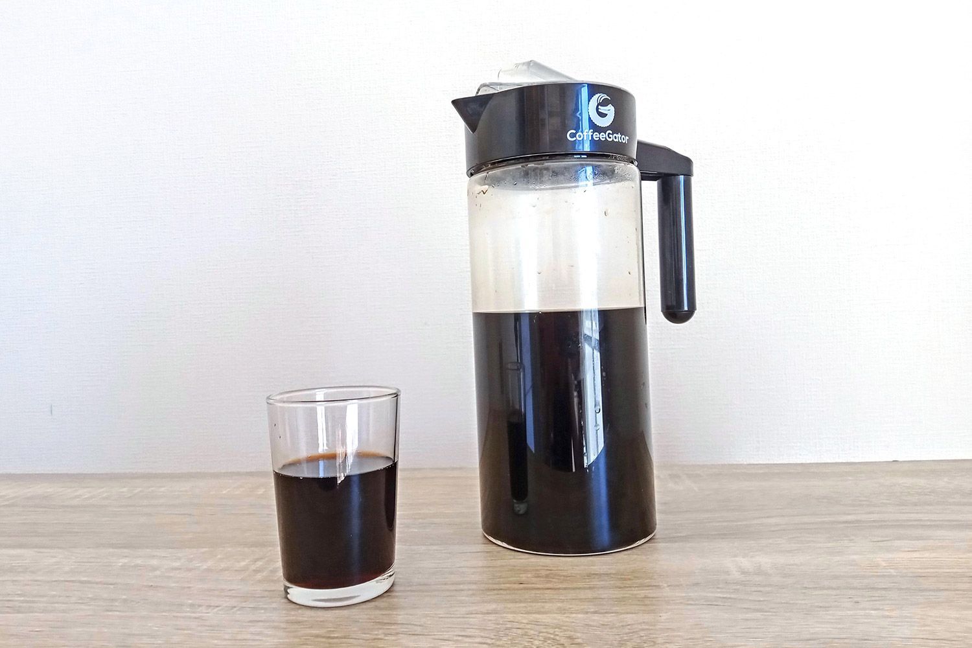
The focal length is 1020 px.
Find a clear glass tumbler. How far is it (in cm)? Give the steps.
Position in the image: (334, 492)
Opposite edges: (334, 387), (334, 606)
Size in pixels = 606 - 387 = 219 px
Real size ≈ 11.8 cm
Distance from the camera = focal length * real size / size in pixels = 1020 * 11.8 / 219 = 55.0 cm
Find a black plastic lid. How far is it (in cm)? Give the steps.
Position in the image: (547, 122)
Opposite edges: (466, 126), (633, 116)
Size in pixels = sqrt((633 - 466)^2 + (126 - 116)^2) = 167 px
Real size ≈ 9.5 cm
Distance from the camera = focal length * real size / size in pixels = 1020 * 9.5 / 167 = 58.0 cm
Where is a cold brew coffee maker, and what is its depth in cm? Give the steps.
Position in the image: (569, 306)
Opposite edges: (565, 77), (569, 551)
Size in pixels = sqrt((569 - 565)^2 + (551 - 77)^2) = 474 px
Real size ≈ 27.9 cm
Distance from the camera = focal length * real size / size in pixels = 1020 * 27.9 / 474 = 60.0 cm
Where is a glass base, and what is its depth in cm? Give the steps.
Position in the image: (545, 553)
Opposite edges: (487, 539), (652, 537)
Size in pixels = sqrt((652 - 487)^2 + (539 - 537)^2) = 165 px
Real size ≈ 10.0 cm
Distance from the camera = focal length * real size / size in pixels = 1020 * 10.0 / 165 = 61.8 cm
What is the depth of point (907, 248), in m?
0.855
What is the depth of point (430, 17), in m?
0.877
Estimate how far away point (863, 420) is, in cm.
87.4
